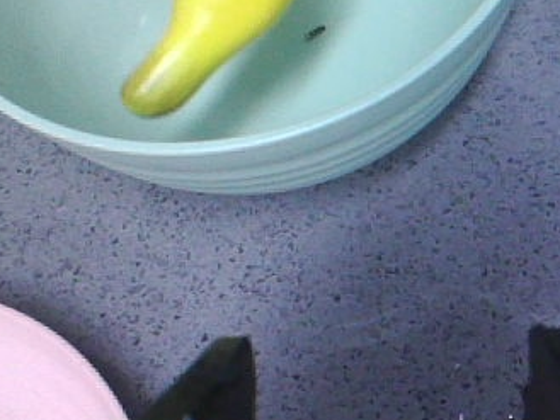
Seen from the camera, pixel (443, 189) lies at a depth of 297 mm.
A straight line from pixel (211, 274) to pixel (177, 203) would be 32 mm long.
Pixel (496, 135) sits 301 mm from the camera.
